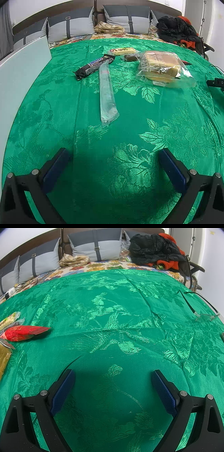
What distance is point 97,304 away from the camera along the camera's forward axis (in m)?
0.206

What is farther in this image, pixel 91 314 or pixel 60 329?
pixel 91 314

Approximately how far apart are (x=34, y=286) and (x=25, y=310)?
23.0cm

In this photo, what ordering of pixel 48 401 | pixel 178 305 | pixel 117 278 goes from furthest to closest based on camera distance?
pixel 117 278 → pixel 178 305 → pixel 48 401

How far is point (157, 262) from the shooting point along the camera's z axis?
68.9cm

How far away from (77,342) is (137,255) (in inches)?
40.76

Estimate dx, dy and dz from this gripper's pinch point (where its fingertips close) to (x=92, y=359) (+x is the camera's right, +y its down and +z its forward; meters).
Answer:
(-0.025, -0.014, 0.002)

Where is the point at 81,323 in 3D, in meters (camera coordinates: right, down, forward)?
(-0.052, -0.028, 0.172)

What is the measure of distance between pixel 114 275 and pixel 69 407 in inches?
15.51

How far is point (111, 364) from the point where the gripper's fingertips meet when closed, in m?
0.010

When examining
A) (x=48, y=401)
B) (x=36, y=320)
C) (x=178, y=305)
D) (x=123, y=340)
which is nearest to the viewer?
(x=48, y=401)

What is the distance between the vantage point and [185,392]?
2.54 inches

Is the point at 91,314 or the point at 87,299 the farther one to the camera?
the point at 87,299

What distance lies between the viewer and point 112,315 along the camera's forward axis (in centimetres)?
18.2

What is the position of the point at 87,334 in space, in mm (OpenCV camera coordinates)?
(-37, -9, 157)

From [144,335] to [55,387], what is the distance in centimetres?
13.3

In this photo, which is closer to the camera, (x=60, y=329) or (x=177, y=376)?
(x=177, y=376)

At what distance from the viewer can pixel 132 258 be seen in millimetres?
802

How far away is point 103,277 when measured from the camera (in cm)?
31.6

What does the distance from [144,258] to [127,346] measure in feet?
3.231

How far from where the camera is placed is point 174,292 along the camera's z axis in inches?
10.13

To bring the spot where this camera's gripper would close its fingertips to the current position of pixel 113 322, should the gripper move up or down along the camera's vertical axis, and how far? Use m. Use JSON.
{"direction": "up", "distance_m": 0.067}

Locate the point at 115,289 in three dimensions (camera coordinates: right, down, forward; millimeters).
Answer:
(8, -130, 251)

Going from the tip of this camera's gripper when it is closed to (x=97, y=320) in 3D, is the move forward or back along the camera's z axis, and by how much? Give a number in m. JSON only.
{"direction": "forward", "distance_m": 0.048}

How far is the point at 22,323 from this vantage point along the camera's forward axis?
181mm

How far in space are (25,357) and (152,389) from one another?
0.625 ft

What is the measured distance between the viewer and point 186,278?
69.2cm
